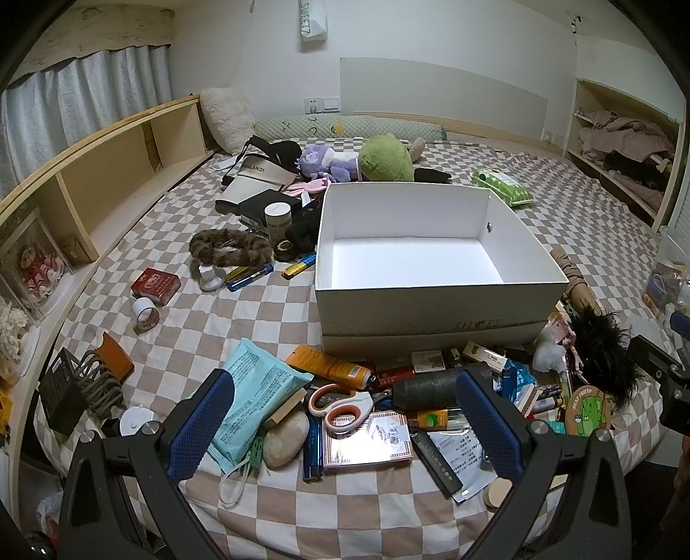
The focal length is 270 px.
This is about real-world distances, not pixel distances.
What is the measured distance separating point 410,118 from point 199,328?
1290mm

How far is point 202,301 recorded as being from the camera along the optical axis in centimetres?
38.7

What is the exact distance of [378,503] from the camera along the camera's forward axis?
7.56 inches

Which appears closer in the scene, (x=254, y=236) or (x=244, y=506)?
(x=244, y=506)

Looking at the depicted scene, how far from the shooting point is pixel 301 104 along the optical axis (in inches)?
40.57

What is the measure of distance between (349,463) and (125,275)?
21.29 inches

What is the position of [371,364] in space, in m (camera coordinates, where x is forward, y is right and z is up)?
(0.308, 0.035, -0.083)

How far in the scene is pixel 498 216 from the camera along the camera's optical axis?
39.9 cm

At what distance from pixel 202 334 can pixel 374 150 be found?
1.638 feet

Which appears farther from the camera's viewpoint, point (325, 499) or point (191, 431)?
point (325, 499)

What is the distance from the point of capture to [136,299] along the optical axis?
369 millimetres

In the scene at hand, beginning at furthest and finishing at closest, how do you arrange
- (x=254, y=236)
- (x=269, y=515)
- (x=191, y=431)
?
(x=254, y=236) → (x=269, y=515) → (x=191, y=431)

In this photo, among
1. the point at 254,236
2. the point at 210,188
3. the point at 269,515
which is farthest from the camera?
the point at 210,188

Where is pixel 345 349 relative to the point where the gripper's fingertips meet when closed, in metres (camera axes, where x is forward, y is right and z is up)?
(0.177, 0.003, -0.029)

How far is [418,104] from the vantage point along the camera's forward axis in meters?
1.018

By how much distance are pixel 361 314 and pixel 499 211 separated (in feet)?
1.093

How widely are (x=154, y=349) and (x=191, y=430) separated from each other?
1.081 ft

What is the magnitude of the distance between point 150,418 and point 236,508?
0.146 meters

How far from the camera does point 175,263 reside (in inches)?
17.66

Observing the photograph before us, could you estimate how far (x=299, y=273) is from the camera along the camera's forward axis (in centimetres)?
44.7

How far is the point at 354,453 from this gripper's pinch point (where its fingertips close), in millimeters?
150

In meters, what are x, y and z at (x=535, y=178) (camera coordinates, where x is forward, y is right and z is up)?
(0.781, 0.779, 0.469)

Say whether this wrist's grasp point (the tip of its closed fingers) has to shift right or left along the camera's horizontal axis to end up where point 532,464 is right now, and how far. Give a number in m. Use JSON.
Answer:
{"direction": "right", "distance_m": 0.053}

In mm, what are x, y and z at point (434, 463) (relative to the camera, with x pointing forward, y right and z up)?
(213, 91, -166)

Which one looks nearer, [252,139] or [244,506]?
[244,506]

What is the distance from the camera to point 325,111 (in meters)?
1.065

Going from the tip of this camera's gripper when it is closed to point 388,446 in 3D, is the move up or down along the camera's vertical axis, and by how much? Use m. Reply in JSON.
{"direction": "down", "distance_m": 0.114}
